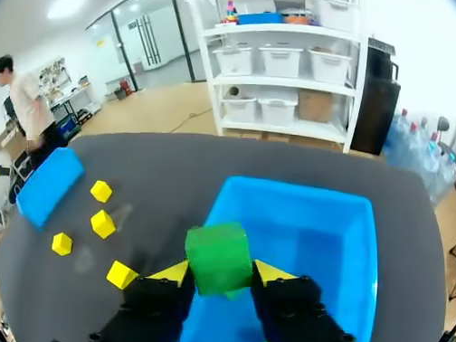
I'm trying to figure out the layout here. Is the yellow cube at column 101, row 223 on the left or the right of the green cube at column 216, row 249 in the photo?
left
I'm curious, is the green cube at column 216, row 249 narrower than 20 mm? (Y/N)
N
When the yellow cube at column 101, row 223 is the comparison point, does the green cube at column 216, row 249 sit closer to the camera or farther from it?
closer
